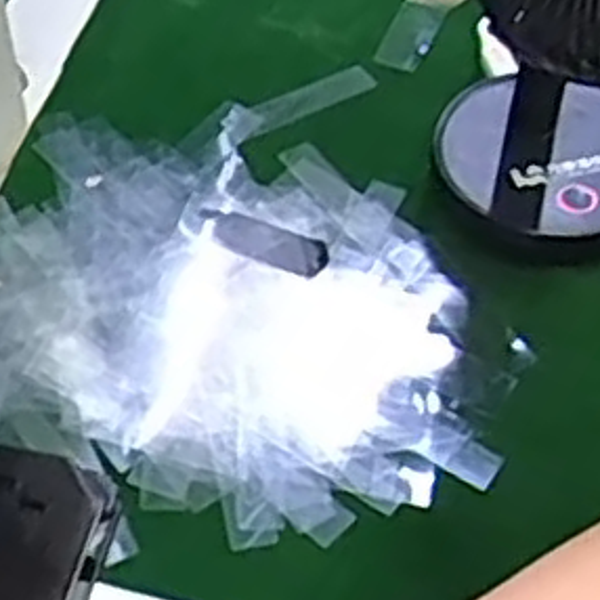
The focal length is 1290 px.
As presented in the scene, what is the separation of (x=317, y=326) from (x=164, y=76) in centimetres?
17.4

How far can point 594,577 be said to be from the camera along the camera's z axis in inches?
14.63

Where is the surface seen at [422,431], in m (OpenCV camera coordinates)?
(0.043, 0.046, 0.458)

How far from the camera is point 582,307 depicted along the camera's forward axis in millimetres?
506

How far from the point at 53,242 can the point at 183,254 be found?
52 mm

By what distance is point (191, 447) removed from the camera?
0.45 metres

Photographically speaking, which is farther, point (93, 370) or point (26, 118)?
point (26, 118)

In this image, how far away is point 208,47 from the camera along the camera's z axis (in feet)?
2.00

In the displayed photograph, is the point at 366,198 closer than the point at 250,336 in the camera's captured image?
No

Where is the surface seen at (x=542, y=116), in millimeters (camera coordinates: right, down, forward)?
(100, -76, 537)

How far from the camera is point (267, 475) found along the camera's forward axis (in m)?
0.45

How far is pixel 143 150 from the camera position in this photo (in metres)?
0.55

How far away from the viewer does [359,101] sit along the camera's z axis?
1.927 feet

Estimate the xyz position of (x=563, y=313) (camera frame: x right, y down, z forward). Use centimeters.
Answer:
(10.2, 0.5, 50.2)

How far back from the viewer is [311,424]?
46.1 cm

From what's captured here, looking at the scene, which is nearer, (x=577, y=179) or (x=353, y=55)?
(x=577, y=179)

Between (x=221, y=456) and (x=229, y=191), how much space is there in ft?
0.43

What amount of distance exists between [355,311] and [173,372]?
7.4 cm

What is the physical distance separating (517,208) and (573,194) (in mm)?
27

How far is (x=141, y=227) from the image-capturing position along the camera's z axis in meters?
0.52

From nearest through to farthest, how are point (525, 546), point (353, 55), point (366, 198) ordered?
point (525, 546) < point (366, 198) < point (353, 55)

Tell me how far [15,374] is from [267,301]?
9.8 cm

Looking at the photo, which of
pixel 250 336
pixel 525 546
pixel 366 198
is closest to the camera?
pixel 525 546
